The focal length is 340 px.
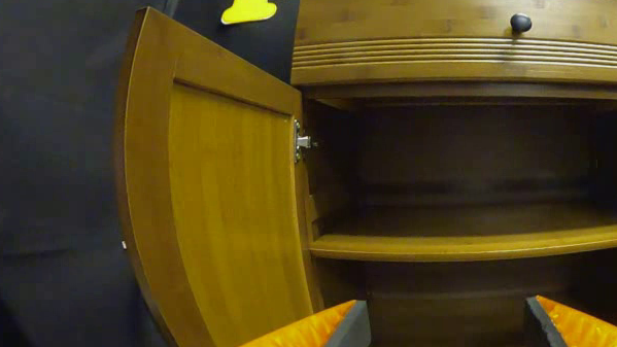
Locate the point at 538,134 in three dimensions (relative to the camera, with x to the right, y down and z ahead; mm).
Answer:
(487, -94, 576)

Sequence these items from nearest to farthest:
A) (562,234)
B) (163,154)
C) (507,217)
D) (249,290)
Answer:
(163,154)
(249,290)
(562,234)
(507,217)

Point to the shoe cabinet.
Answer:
(489, 45)

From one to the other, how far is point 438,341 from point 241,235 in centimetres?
52.0

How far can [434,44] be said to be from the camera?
34.0 centimetres

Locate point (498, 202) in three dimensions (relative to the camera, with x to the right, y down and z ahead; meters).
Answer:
(0.389, 0.076, 0.603)

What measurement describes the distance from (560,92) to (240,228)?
379mm

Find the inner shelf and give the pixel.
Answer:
[489,236]

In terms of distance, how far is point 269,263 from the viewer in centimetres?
29.6

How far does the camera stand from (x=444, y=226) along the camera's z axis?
0.475m

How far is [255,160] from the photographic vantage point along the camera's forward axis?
28.6cm

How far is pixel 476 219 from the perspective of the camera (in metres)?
0.486

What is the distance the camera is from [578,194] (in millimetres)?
549

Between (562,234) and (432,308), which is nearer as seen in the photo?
(562,234)

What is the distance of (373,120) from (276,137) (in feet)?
1.348

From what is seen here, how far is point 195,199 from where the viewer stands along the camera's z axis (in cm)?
19.6

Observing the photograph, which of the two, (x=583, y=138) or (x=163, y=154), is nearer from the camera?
(x=163, y=154)

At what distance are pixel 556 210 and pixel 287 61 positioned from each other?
0.769 metres

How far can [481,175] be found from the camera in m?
0.626
